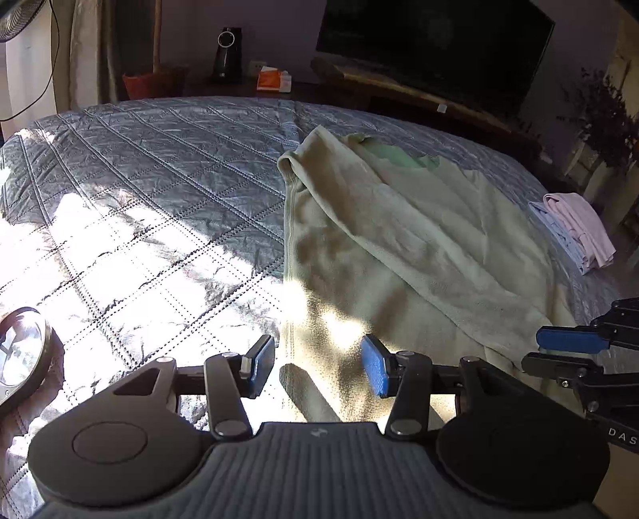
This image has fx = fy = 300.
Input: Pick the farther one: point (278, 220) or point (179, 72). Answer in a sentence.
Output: That would be point (179, 72).
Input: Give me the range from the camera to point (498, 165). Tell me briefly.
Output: Somewhere near 21.8 in.
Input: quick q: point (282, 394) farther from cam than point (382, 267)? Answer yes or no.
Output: No
